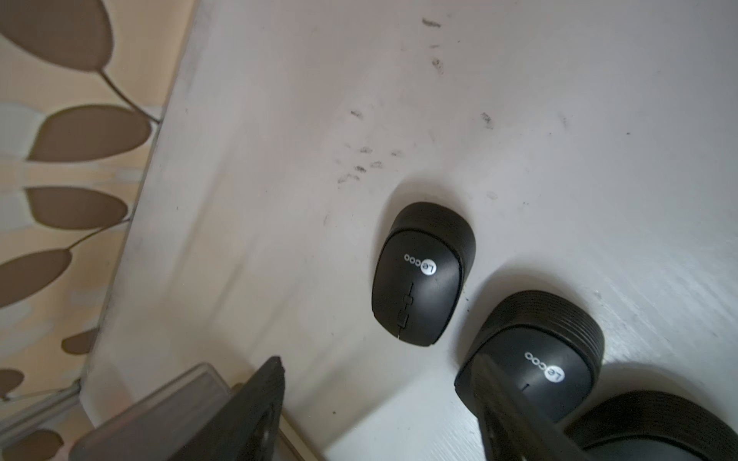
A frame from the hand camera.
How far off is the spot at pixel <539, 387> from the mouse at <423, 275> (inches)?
3.3
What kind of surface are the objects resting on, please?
They are resting on a pale, flat surface with some dark scuff marks.
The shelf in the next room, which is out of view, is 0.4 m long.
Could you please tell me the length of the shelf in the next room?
The shelf in the next room is 0.4 m long.
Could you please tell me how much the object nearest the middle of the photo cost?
Sorry, I can't tell.
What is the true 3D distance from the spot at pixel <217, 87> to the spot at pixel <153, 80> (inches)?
4.2
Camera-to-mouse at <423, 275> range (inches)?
6.4
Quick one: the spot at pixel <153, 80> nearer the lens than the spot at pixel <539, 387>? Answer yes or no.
no
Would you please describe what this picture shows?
Black Lecoo computer mice sit on a pale, scuffed surface, with dark gripper fingers at the bottom edge and a leaf-patterned material on the left.
